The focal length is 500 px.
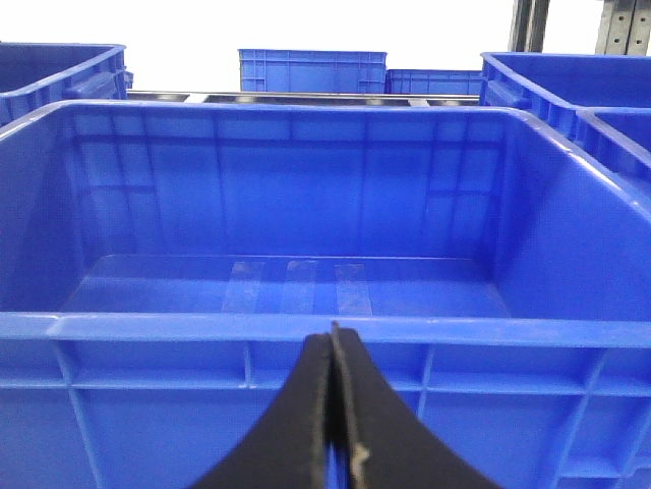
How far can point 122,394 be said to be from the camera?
7.56 inches

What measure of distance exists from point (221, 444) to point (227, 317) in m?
0.062

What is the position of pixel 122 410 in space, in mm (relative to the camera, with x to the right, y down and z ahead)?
(-81, 68, 196)

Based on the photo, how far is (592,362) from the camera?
18.2cm

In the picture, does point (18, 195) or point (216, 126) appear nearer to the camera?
point (18, 195)

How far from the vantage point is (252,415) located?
0.646 ft

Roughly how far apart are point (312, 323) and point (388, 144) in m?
0.287

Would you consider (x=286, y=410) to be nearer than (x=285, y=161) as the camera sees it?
Yes

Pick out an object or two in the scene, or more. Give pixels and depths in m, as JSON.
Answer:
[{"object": "box", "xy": [152, 326], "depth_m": 0.176}]

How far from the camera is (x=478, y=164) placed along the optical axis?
0.445 metres

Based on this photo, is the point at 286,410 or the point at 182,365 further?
the point at 182,365

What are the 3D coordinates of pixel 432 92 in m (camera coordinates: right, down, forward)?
(0.235, -0.323, 1.143)

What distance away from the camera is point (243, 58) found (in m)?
1.057

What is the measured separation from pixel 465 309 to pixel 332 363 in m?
0.351

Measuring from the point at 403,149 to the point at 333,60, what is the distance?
66.9cm

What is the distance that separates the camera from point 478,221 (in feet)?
1.544

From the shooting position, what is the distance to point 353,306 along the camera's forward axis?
425 millimetres

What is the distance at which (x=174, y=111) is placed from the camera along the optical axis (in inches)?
16.57
